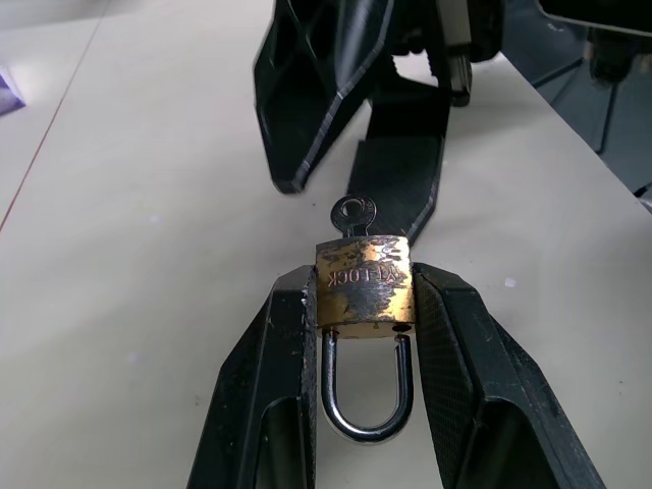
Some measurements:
The key @ (354, 214) has a depth from the camera of 104 millimeters.
The surface at (486, 258) has a depth from the camera of 193 millimeters.
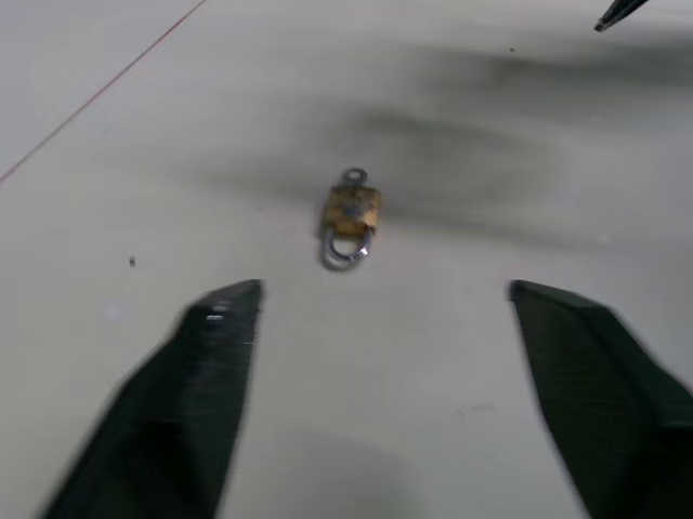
The padlock @ (349, 211) has a depth from the camera of 187 millimeters.
The surface at (421, 120) has a depth from the camera of 239 millimeters.
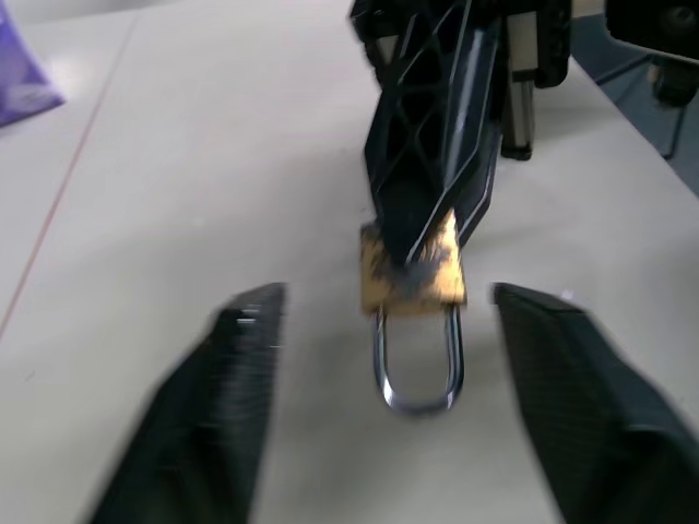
The brass padlock @ (413, 272) has a depth from the camera of 96 millimeters.
The surface at (50, 281) has a depth from the camera of 234 millimeters.
